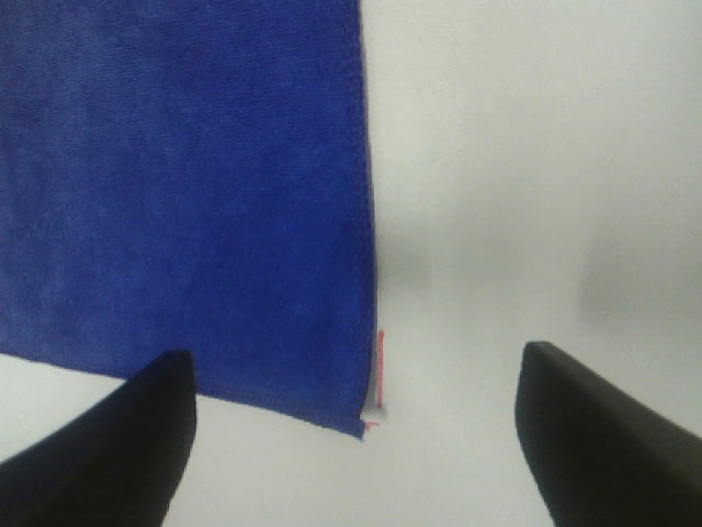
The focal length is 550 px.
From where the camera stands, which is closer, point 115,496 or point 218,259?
point 115,496

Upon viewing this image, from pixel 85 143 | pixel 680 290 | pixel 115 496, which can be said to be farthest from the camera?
pixel 85 143

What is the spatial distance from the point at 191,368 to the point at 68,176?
0.117 m

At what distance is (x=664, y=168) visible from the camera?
13.6 cm

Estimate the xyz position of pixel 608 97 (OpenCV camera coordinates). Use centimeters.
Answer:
(6.3, -3.6, 13.6)

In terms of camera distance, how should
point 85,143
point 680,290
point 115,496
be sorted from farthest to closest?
point 85,143
point 680,290
point 115,496

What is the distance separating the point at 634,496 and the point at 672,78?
9.9 cm

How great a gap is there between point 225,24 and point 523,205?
10.0 cm

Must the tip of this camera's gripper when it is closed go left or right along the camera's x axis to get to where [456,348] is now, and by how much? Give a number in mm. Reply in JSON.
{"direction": "right", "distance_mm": 32}

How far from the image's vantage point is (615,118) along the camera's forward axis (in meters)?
0.137

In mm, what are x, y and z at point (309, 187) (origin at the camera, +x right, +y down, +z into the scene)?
(-13, -17, 166)

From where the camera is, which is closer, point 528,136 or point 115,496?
point 115,496

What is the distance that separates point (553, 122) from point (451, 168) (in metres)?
0.028

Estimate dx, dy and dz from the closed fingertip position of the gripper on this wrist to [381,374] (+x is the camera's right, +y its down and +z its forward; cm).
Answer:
(0.9, 1.1, 5.6)

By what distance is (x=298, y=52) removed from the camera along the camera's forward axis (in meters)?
0.157

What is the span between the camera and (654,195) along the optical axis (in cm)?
13.8

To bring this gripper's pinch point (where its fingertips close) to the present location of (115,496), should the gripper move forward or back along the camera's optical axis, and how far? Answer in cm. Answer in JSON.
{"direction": "back", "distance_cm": 3.7}

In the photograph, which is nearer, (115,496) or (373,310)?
(115,496)

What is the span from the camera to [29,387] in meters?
0.235

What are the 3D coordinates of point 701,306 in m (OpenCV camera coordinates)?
(0.089, 0.016, 0.140)

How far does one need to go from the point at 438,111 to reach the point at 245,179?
64 millimetres

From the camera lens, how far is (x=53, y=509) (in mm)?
66

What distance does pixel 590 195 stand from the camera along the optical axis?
0.469 ft

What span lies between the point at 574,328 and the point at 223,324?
0.112 meters

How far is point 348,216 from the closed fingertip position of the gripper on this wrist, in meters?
0.059

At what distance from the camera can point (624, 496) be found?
0.259 ft

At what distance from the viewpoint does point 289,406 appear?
188mm
